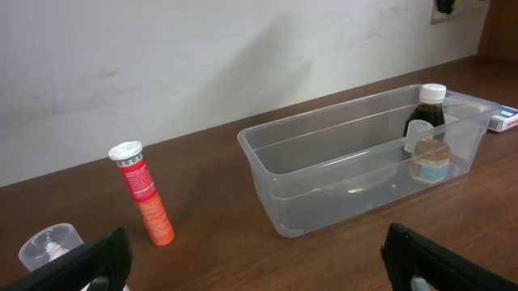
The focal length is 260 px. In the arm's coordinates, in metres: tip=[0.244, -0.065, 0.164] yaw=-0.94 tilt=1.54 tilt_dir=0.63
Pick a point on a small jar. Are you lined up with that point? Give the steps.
Small jar: at (430, 154)
Going straight down, the gripper lands: below the picture
Gap right in the picture ≈ 0.202 m
Gap up in the picture ≈ 0.216 m
Picture right, in the arm's axes = (cos(yaw), sin(yaw)) = (cos(-0.94), sin(-0.94)) = (0.590, -0.808)
Picture up, in the arm's axes = (-sin(yaw), cos(yaw)) = (0.808, 0.590)
Move = gap right × picture right + gap up × picture up = 0.202 × (0.590, -0.808) + 0.216 × (0.808, 0.590) = (0.294, -0.036) m
Target = tip + move = (0.244, -0.065) + (0.294, -0.036) = (0.538, -0.101) m
Distance to move = √(0.294² + (-0.036)²) = 0.296 m
Lined up (within 0.02 m)? 0.296 ≥ 0.02, so no
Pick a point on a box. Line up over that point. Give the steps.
Box: at (329, 164)
Going straight down, the gripper lands: below the picture
Gap right in the picture ≈ 0.063 m
Gap up in the picture ≈ 0.163 m
Picture right, in the arm's axes = (cos(yaw), sin(yaw)) = (cos(-0.94), sin(-0.94)) = (0.590, -0.808)
Picture up, in the arm's axes = (-sin(yaw), cos(yaw)) = (0.808, 0.590)
Move = gap right × picture right + gap up × picture up = 0.063 × (0.590, -0.808) + 0.163 × (0.808, 0.590) = (0.169, 0.045) m
Target = tip + move = (0.244, -0.065) + (0.169, 0.045) = (0.413, -0.020) m
Distance to move = √(0.169² + 0.045²) = 0.175 m
Already lined up (within 0.02 m)? 0.175 ≥ 0.02, so no
